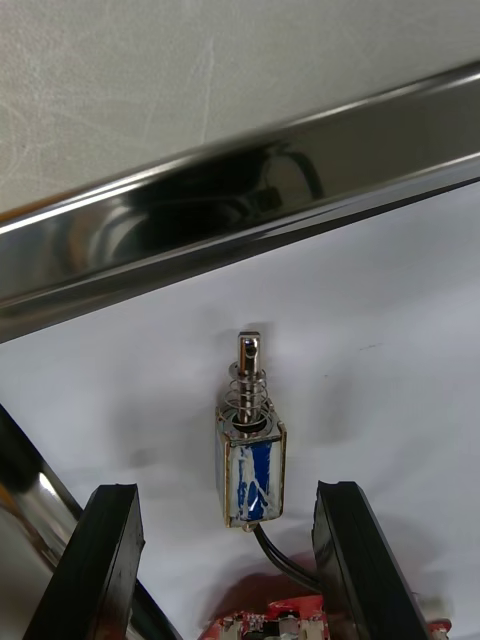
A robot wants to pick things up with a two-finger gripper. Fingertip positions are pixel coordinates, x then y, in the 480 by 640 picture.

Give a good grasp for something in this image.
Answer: [[175, 423], [321, 412]]

